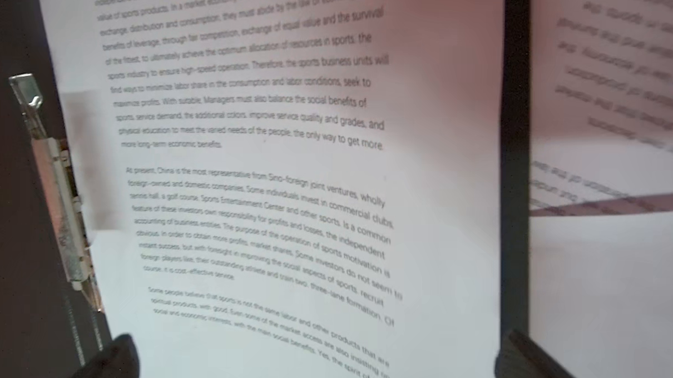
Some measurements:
1. Looking at the image, how far left or right of the fingertips is the metal clip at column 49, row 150 (cm)?
Left 13.2 cm
2. How far forward along the approach axis does the metal clip sit relative to the gripper's fingertips (cm)?
10.3 cm
